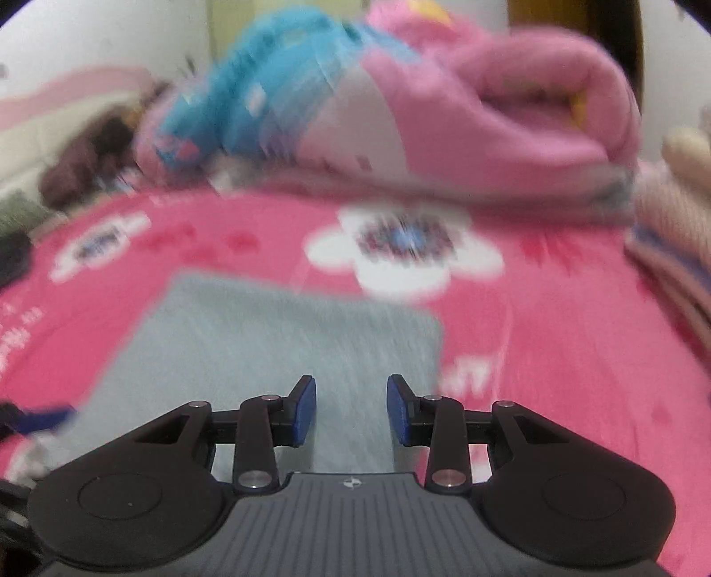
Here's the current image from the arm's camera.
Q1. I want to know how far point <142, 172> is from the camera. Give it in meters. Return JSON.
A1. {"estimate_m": 0.831}

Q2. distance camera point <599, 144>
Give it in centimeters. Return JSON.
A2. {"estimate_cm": 36.5}

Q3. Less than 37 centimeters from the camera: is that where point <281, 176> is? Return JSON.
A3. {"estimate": false}

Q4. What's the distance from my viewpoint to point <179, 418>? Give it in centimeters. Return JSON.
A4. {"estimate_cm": 7.6}

